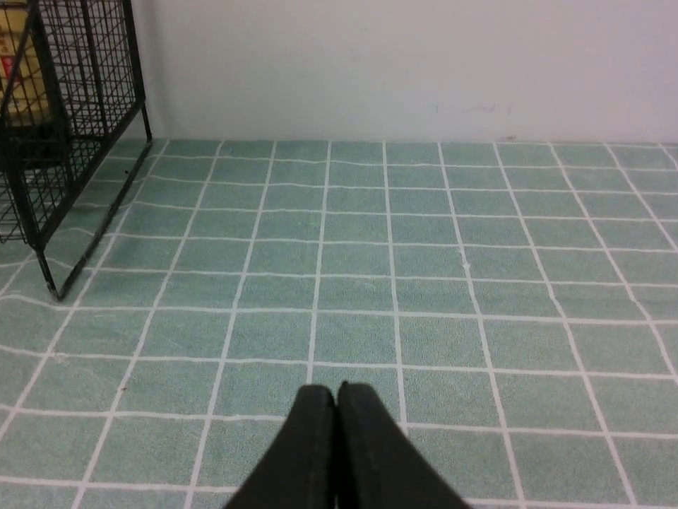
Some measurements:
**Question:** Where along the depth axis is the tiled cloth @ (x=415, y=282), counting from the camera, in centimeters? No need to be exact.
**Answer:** ~41 centimeters

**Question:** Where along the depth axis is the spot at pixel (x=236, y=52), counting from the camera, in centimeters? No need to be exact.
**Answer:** ~55 centimeters

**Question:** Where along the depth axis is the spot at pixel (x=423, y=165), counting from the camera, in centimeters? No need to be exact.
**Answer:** ~55 centimeters

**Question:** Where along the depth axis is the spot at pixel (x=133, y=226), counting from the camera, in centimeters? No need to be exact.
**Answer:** ~46 centimeters

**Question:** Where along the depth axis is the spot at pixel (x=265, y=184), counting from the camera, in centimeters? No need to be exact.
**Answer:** ~52 centimeters

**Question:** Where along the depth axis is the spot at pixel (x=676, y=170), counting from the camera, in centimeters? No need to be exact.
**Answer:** ~53 centimeters

